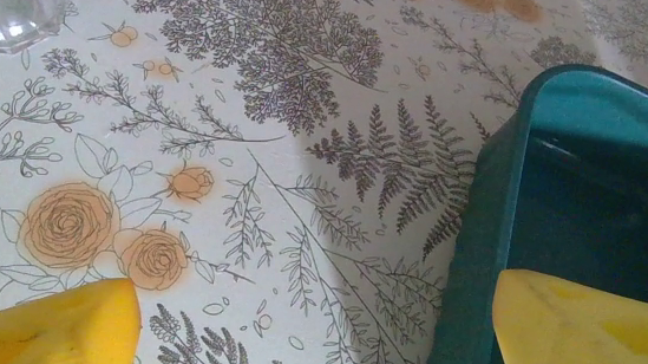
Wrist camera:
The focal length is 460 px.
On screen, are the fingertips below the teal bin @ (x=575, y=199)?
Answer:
Yes.
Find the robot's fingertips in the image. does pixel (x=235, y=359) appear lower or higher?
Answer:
Lower.
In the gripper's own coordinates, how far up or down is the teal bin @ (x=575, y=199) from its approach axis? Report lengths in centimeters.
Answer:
Down 8.3 cm.
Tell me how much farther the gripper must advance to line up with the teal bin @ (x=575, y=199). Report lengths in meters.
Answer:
Around 0.156 m.
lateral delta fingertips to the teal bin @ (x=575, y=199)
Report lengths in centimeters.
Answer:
Right 15.6 cm.
